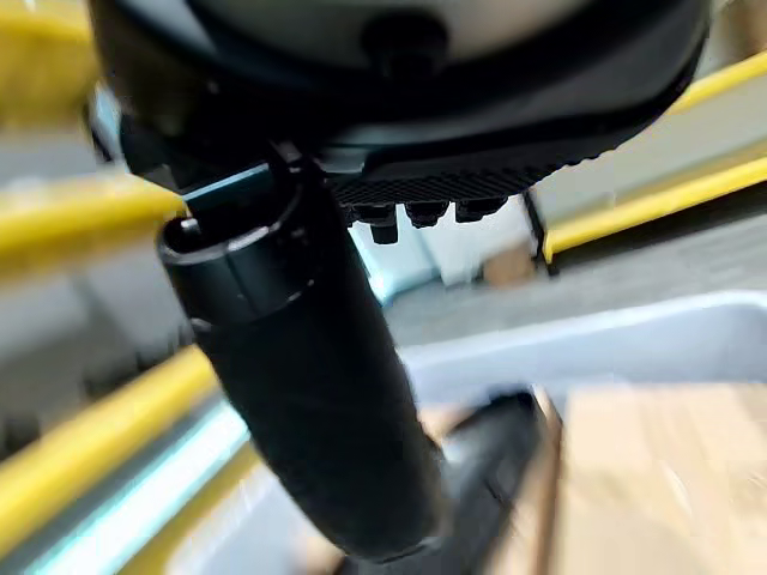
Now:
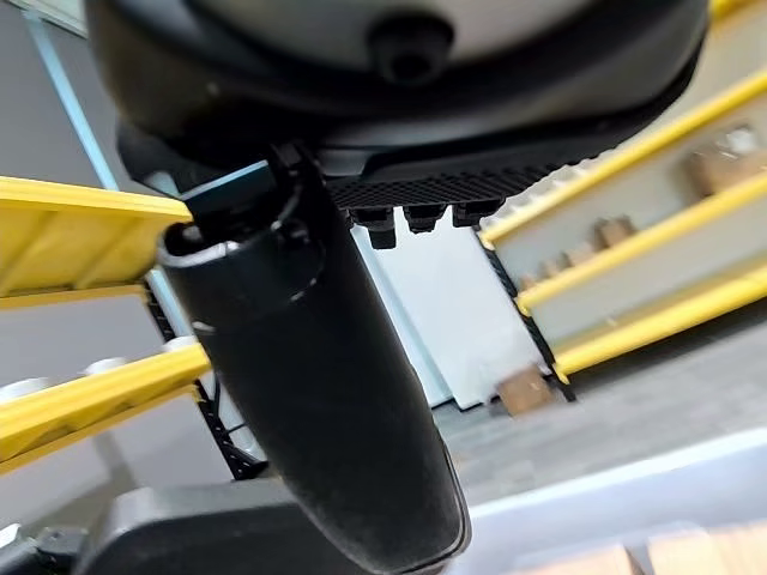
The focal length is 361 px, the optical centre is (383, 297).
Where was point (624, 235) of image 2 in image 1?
hidden
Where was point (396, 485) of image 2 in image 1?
on the gripper
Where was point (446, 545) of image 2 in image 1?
on the gripper
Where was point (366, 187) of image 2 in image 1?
on the gripper
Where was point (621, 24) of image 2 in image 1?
on the gripper
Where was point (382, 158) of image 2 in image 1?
on the gripper
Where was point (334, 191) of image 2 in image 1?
on the gripper
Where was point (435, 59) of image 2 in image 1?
on the gripper
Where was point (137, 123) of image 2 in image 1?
on the gripper
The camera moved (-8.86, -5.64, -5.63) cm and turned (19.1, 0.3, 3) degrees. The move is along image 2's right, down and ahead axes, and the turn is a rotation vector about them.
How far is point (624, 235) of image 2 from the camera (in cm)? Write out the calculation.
Same point in image 1: hidden, so can't triangulate
Depth by eye ≈ 170.5 cm
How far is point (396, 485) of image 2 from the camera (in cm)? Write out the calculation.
Same point in image 1: it moves with the camera, so can't triangulate
Depth by eye ≈ 8.6 cm
